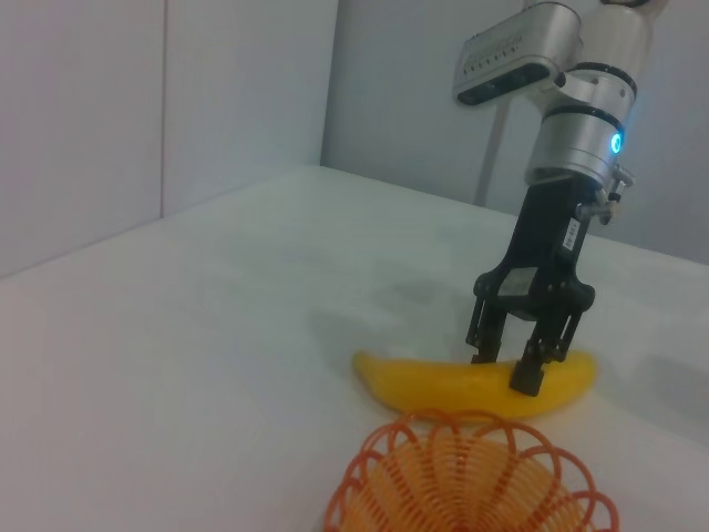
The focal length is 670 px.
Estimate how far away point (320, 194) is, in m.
0.86
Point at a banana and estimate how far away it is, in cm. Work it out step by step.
Location: (421, 384)
Edges: (366, 386), (592, 384)
Size in the image = sqrt((592 - 366)**2 + (386 - 384)**2) = 226 px
True size ~ 16.4 cm
Distance from the camera = focal length * true size / size in the image = 670 * 16.4 / 226 = 48.6 cm
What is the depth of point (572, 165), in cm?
45.1
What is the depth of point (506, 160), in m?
0.89
